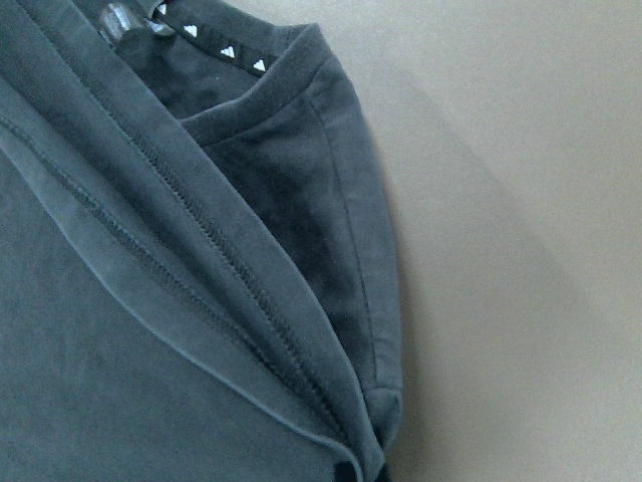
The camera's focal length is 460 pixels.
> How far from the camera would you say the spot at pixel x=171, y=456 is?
about 20.3 cm
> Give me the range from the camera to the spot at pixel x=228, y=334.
about 19.0 cm
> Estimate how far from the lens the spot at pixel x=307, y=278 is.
about 20.7 cm
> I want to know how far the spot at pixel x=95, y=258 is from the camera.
about 19.9 cm
